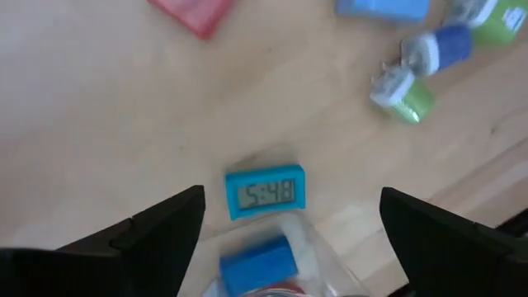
Please say whether the small pale-blue digital clock is too wide for gripper fingers that open to 0.075 meters. Return JSON. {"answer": false}
To reach the small pale-blue digital clock in this image, which way should the red block @ (x=200, y=13) go vertically? Return JSON. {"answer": "down"}
